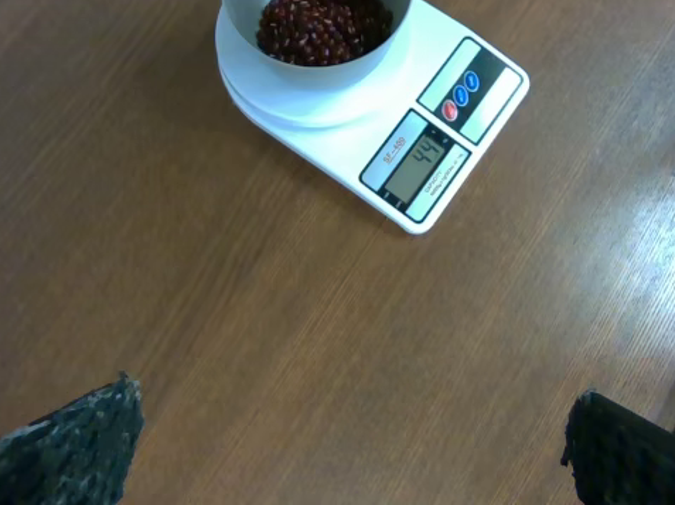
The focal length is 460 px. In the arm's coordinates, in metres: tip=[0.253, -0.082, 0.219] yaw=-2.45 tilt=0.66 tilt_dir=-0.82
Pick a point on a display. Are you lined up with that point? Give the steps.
Display: pixel (415, 167)
Spot straight below the gripper: (373, 366)
Error right in the picture ≈ 0.028 m
Error up in the picture ≈ 0.139 m
Picture right, in the arm's axes = (cos(yaw), sin(yaw)) = (cos(-2.45), sin(-2.45)) = (-0.770, -0.638)
Picture up, in the arm's axes = (-sin(yaw), cos(yaw)) = (0.638, -0.770)
Move = error right × picture right + error up × picture up = 0.028 × (-0.770, -0.638) + 0.139 × (0.638, -0.770) = (0.067, -0.125) m
Goal = tip + move = (0.253, -0.082) + (0.067, -0.125) = (0.320, -0.207) m
Distance to move = √(0.067² + (-0.125)²) = 0.142 m
Lined up (within 0.02 m)? 0.142 ≥ 0.02, so no
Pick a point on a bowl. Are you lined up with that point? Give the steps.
Bowl: pixel (334, 75)
Spot straight below the gripper: (373, 366)
Error right in the picture ≈ -0.024 m
Error up in the picture ≈ 0.176 m
Picture right, in the arm's axes = (cos(yaw), sin(yaw)) = (cos(-2.45), sin(-2.45)) = (-0.770, -0.638)
Picture up, in the arm's axes = (-sin(yaw), cos(yaw)) = (0.638, -0.770)
Move = error right × picture right + error up × picture up = -0.024 × (-0.770, -0.638) + 0.176 × (0.638, -0.770) = (0.131, -0.120) m
Goal = tip + move = (0.253, -0.082) + (0.131, -0.120) = (0.384, -0.202) m
Distance to move = √(0.131² + (-0.120)²) = 0.178 m
Lined up (within 0.02 m)? 0.178 ≥ 0.02, so no
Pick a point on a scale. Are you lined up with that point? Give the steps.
Scale: pixel (396, 132)
Spot straight below the gripper: (373, 366)
Error right in the picture ≈ 0.015 m
Error up in the picture ≈ 0.164 m
Picture right, in the arm's axes = (cos(yaw), sin(yaw)) = (cos(-2.45), sin(-2.45)) = (-0.770, -0.638)
Picture up, in the arm's axes = (-sin(yaw), cos(yaw)) = (0.638, -0.770)
Move = error right × picture right + error up × picture up = 0.015 × (-0.770, -0.638) + 0.164 × (0.638, -0.770) = (0.093, -0.136) m
Goal = tip + move = (0.253, -0.082) + (0.093, -0.136) = (0.346, -0.218) m
Distance to move = √(0.093² + (-0.136)²) = 0.165 m
Lined up (within 0.02 m)? 0.165 ≥ 0.02, so no
